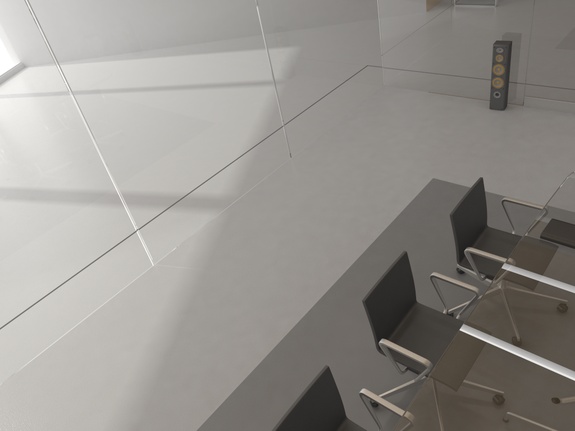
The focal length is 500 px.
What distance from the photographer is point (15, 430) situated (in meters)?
3.26

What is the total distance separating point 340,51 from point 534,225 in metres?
3.35

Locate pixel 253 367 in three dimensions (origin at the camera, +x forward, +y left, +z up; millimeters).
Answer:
(3289, 224, -1007)

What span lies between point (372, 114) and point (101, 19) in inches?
129

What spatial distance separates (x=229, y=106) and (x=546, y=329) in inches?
125

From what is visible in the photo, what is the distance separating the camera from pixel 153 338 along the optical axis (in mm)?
3666

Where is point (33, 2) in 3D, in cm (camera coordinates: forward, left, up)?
(306, 156, 131)

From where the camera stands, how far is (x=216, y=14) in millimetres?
4094

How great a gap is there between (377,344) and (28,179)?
2.49m

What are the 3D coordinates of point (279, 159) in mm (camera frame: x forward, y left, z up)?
(5200, 85, 589)

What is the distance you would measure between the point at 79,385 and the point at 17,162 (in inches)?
61.9

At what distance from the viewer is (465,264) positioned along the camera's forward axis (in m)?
3.07

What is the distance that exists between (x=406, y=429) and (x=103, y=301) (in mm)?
2840

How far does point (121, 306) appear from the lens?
4.01m

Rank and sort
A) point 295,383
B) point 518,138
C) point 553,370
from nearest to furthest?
point 553,370
point 295,383
point 518,138

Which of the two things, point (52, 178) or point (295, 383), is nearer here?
point (295, 383)

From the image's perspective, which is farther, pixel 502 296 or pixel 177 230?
pixel 177 230

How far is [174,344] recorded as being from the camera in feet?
11.7

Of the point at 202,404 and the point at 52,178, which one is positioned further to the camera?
the point at 52,178

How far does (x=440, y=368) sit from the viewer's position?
2.21m

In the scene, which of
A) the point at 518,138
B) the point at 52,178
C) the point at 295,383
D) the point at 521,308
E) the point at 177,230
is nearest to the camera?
the point at 521,308

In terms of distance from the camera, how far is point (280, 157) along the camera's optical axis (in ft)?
17.1

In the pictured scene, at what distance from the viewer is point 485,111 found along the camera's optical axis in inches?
210
